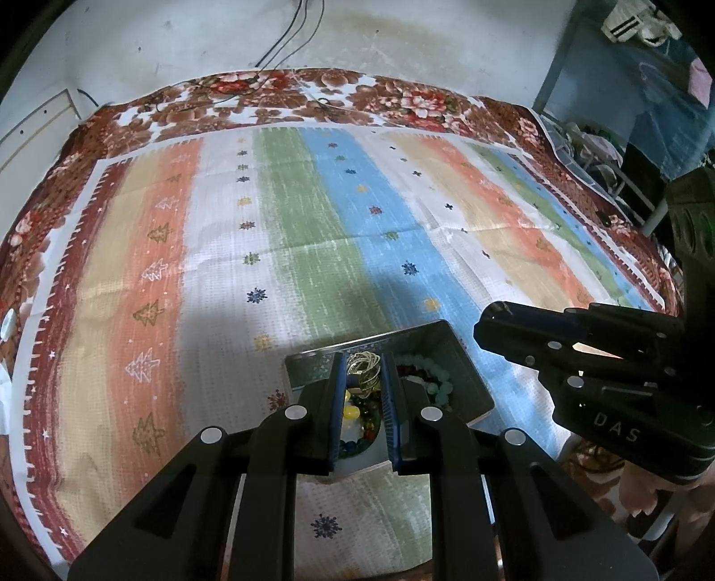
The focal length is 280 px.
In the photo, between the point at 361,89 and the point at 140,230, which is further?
the point at 361,89

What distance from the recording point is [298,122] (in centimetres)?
58.5

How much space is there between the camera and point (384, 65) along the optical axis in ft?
2.60

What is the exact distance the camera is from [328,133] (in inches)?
22.29

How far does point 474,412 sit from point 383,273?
196 mm

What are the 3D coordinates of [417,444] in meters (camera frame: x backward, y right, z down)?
(-0.070, 0.016, 0.043)

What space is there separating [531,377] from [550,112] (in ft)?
5.18

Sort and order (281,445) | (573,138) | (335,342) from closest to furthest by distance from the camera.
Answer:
(281,445)
(335,342)
(573,138)

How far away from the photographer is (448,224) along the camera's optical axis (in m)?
0.43

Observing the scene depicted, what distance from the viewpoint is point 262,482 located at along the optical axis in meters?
0.05

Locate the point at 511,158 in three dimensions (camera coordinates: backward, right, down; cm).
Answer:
(-79.2, 53.3, -48.9)

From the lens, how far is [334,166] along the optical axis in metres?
0.47

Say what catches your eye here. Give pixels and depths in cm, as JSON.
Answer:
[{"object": "gold ornament", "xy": [363, 371], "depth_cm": 12.6}, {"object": "striped cloth", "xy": [312, 233], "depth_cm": 35.8}]

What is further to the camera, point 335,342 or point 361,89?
point 361,89

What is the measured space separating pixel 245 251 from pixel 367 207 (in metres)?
0.20

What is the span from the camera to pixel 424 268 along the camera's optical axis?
357mm

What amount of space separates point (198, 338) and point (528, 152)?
4.157 ft

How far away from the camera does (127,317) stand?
22.7 cm
